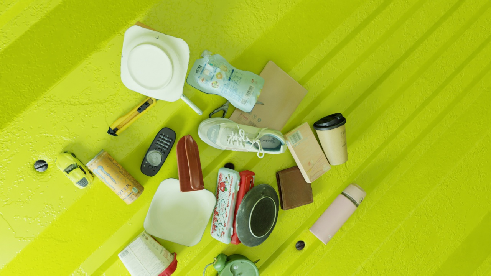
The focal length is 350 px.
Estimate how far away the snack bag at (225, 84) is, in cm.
92.6
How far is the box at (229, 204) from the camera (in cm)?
97.0
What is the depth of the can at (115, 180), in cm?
88.0
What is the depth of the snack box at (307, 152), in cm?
101.2
